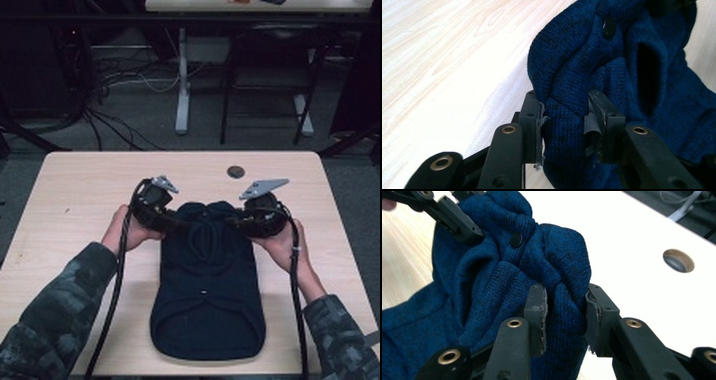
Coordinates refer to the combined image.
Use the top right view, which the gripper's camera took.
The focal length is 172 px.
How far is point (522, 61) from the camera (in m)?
0.228
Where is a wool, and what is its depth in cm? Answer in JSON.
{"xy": [567, 130], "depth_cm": 8.5}
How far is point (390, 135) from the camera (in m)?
0.180
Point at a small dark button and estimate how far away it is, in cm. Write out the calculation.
Location: (608, 26)
Edge pixels: (609, 18), (609, 39)
Size in the image = 39 - 18 = 21 px
Physical size ≈ 1.2 cm
Distance from the camera = focal length · physical size / size in the image = 172 · 1.2 / 21 = 9.8 cm
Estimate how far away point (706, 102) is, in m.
0.223
